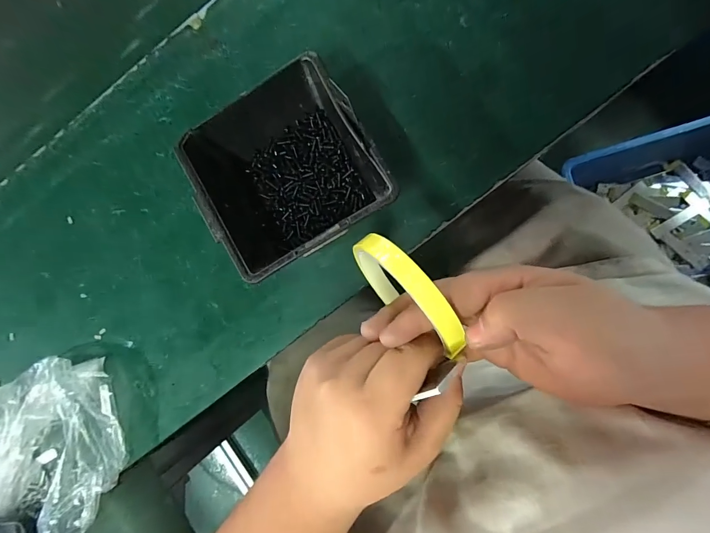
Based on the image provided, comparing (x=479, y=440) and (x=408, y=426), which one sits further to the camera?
(x=479, y=440)

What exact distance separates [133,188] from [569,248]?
1.385 feet

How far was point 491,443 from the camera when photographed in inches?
8.99

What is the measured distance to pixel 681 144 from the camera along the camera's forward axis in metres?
0.88

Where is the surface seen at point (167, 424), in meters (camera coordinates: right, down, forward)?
(-0.160, 0.134, 0.305)

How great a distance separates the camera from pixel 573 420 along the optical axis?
21.2cm

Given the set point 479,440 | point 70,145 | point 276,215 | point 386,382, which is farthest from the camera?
point 70,145

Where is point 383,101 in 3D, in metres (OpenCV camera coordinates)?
(0.023, -0.134, 0.292)

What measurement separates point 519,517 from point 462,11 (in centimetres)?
35.3

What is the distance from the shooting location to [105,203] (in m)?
0.33

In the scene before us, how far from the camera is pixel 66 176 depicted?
12.96 inches

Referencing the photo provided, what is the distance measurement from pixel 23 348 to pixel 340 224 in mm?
326

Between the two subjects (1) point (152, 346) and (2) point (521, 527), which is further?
(1) point (152, 346)

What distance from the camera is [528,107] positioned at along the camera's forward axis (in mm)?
281

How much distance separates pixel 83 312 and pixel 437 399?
314mm

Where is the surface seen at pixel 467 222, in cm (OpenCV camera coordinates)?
(14.4, -5.7, 46.0)

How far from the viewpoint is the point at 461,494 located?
8.61 inches

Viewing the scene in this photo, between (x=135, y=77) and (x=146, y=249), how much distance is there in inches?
6.33

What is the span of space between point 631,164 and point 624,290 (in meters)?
0.83

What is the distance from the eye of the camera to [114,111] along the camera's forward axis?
1.079ft

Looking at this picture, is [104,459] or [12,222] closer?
[104,459]

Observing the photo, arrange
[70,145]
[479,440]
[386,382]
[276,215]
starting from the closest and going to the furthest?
[386,382]
[479,440]
[276,215]
[70,145]

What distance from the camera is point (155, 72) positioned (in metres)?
0.33
